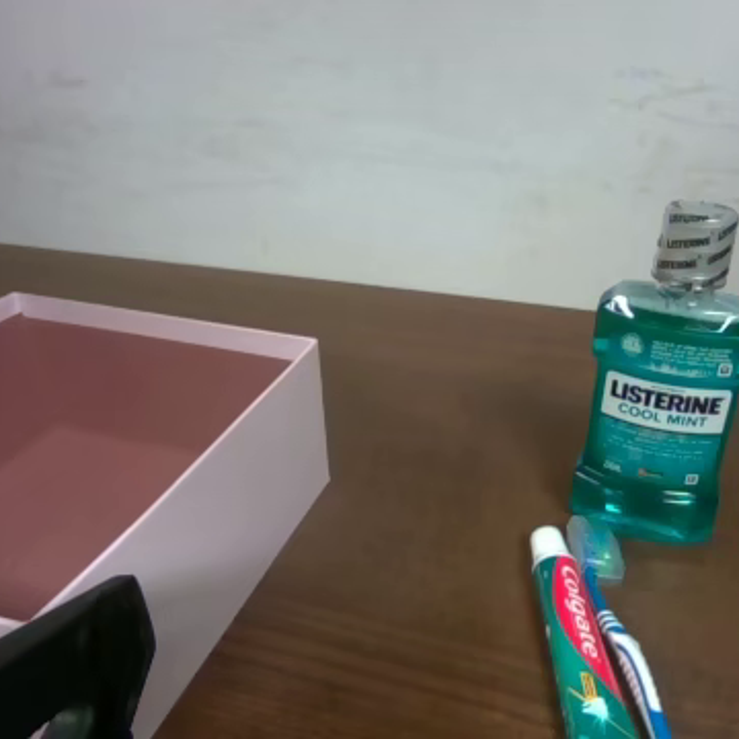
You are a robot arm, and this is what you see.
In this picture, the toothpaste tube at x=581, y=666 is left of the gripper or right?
right
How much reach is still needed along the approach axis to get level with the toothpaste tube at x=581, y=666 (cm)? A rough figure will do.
12 cm
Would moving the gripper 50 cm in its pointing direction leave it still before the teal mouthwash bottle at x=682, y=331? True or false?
false
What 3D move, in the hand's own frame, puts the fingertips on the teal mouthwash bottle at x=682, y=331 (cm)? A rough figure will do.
right: 9 cm, then down: 4 cm, then forward: 21 cm
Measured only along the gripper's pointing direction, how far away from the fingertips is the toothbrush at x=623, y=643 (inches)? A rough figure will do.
5 in
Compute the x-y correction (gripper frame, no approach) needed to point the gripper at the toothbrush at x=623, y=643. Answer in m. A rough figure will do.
right: 0.06 m, then down: 0.15 m
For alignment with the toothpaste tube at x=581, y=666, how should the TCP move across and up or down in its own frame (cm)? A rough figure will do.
right: 4 cm, then down: 15 cm
